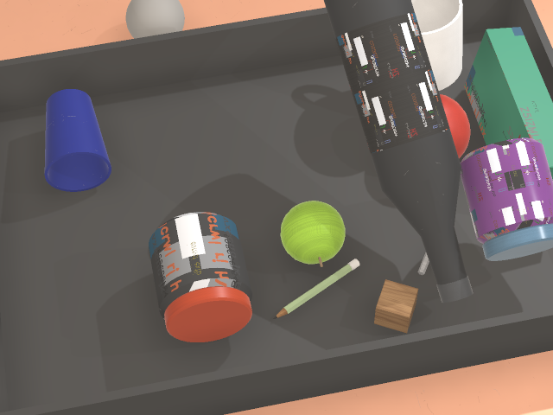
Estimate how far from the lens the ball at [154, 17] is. ~1.272 meters
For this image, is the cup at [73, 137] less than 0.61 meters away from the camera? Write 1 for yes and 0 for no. 0
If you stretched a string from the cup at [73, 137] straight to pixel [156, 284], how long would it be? ~0.186 meters
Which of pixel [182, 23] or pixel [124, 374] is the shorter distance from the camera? pixel [124, 374]
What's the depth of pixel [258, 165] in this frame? ~1.228 meters
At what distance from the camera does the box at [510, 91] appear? ~1.160 meters
